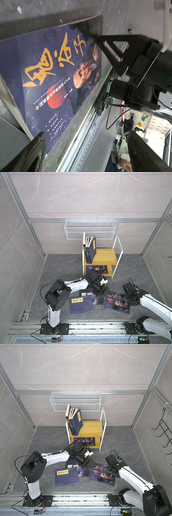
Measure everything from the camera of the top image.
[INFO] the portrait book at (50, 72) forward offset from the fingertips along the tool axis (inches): 2.4
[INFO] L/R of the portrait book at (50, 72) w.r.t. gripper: left
